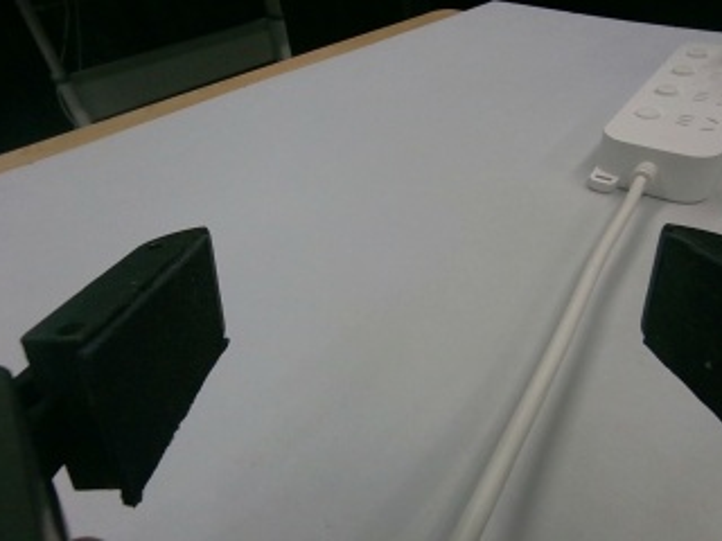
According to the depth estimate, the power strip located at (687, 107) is 30.7 centimeters from the camera.
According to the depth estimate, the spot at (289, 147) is 40.1 centimeters from the camera.
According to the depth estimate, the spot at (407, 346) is 22.4 centimeters from the camera.
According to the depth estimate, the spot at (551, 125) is 38.1 centimeters from the camera.
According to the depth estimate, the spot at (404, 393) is 20.4 centimeters from the camera.
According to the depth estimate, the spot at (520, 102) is 42.2 centimeters from the camera.
